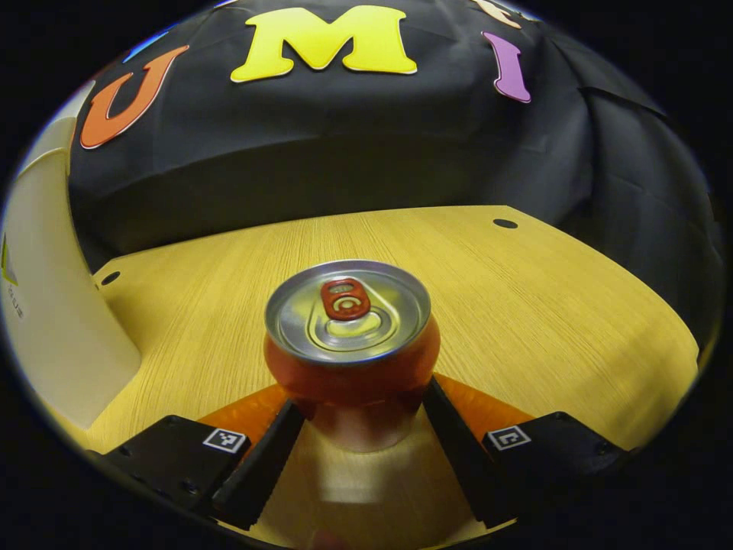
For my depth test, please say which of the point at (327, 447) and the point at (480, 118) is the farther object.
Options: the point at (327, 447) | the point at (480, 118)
the point at (480, 118)
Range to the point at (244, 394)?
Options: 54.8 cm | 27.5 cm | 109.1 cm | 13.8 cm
13.8 cm
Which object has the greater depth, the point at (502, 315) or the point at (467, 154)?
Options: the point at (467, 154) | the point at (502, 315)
the point at (467, 154)
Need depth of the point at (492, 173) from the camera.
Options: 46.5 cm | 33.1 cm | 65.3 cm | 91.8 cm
46.5 cm
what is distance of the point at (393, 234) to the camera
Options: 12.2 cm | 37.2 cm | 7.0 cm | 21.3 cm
37.2 cm
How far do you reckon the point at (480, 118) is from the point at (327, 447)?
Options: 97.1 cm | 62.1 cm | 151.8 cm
62.1 cm
